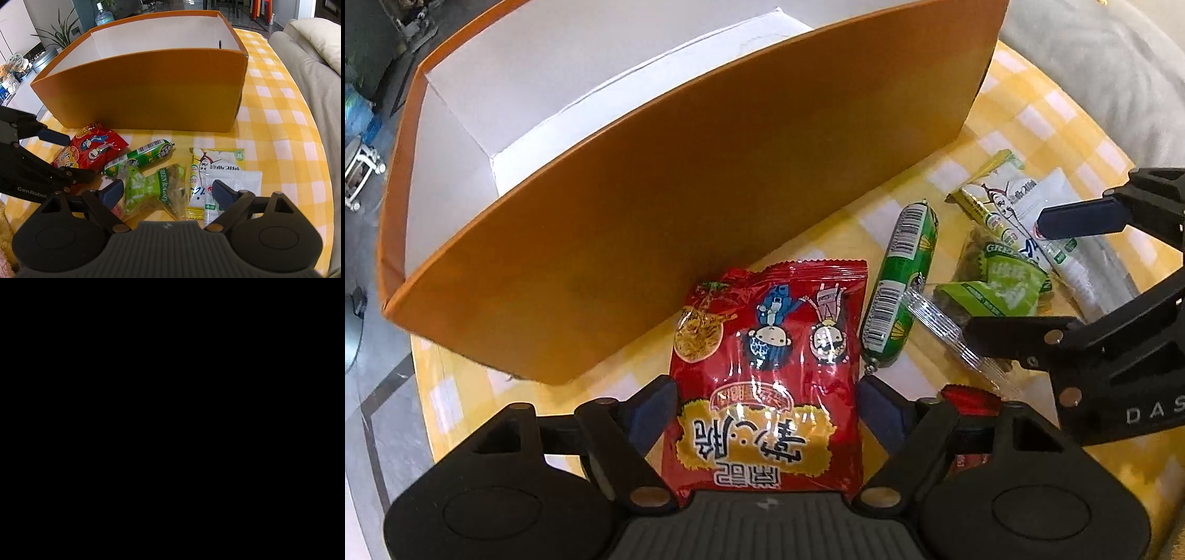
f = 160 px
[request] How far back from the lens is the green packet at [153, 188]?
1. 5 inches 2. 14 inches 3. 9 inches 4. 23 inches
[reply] 1
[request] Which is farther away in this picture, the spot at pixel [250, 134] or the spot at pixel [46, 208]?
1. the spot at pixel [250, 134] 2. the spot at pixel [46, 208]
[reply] 1
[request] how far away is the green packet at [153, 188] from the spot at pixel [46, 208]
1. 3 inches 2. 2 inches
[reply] 1
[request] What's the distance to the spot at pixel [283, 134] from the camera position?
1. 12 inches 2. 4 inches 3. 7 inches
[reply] 3
